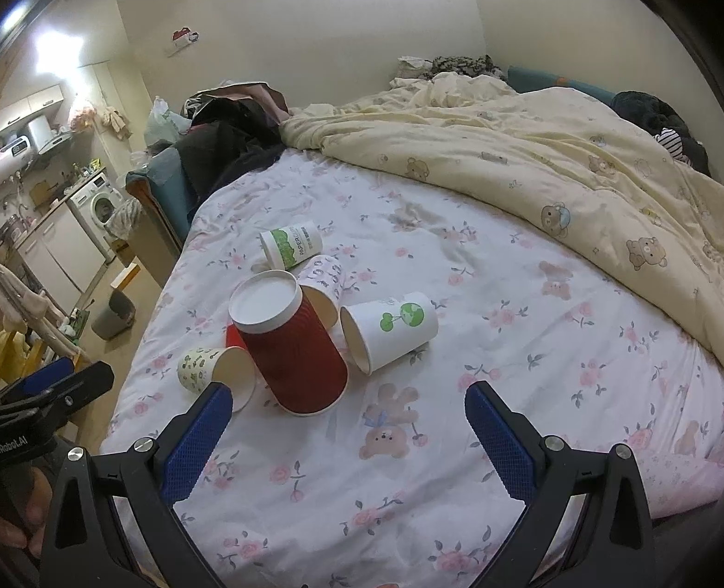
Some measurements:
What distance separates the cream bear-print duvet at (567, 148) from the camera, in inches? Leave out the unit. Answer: 17.0
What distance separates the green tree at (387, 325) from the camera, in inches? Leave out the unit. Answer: 9.9
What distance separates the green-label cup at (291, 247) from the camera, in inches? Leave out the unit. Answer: 15.7
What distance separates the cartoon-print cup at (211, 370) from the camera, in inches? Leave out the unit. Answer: 9.4
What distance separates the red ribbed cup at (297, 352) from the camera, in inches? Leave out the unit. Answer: 8.4
